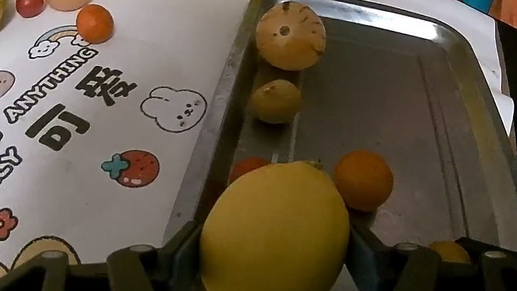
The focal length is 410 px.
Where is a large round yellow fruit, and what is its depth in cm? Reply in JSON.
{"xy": [274, 244], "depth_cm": 12.3}
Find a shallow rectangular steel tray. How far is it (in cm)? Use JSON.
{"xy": [483, 101], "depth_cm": 28.6}
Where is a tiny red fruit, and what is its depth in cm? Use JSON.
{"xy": [29, 3], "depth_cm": 27.9}
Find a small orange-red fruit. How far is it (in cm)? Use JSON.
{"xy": [95, 22], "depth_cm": 26.4}
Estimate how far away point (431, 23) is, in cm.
36.0
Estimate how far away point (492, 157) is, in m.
0.253
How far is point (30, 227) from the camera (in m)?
0.171
